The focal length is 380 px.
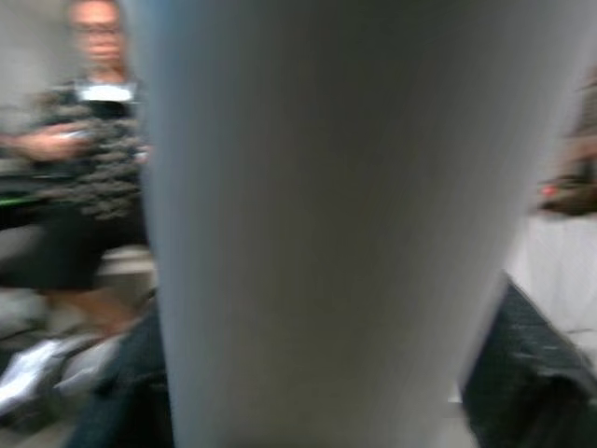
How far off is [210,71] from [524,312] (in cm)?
6.3

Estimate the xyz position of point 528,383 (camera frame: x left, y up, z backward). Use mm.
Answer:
(-36, -25, -58)

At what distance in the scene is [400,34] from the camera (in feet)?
0.134

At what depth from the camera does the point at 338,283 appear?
48 millimetres

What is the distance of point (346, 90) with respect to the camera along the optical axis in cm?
4.2

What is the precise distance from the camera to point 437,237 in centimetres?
4.7

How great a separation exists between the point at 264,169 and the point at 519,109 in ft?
0.100

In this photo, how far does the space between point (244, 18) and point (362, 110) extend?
16mm

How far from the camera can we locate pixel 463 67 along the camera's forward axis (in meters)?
0.041

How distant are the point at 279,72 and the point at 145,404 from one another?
52 millimetres

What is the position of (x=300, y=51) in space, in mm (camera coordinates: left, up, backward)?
(0, 19, -42)

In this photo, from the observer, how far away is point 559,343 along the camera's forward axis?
0.198 feet

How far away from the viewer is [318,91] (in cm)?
4.2

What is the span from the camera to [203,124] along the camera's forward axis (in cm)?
4.6

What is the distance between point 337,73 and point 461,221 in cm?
2.3

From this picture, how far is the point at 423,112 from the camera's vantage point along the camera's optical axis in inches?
1.66

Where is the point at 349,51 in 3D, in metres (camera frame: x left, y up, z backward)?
(-0.006, 0.019, -0.041)
